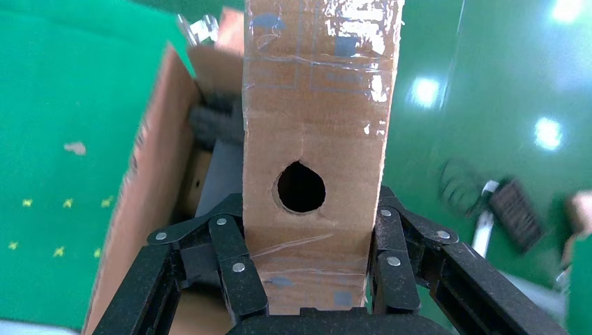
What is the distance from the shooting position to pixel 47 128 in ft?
1.608

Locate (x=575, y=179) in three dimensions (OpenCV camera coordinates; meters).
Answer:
(0.582, 0.017, 0.632)

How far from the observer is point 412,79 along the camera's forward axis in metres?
0.572

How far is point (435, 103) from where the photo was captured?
58.2cm

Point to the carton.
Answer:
(139, 188)

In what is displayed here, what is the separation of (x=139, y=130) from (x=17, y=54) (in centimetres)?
20.9

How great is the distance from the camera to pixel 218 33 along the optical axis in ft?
1.674

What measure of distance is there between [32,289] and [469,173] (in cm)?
81.6

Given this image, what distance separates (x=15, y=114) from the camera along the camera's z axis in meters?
0.481

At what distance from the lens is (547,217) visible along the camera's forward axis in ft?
2.041

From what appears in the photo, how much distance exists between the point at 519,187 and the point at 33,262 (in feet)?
2.975

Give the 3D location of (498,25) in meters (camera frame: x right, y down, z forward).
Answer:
(0.390, -0.283, 0.586)

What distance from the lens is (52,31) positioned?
0.477m

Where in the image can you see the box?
(314,105)

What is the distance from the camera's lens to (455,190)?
59.7 cm

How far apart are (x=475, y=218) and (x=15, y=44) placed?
0.855 metres
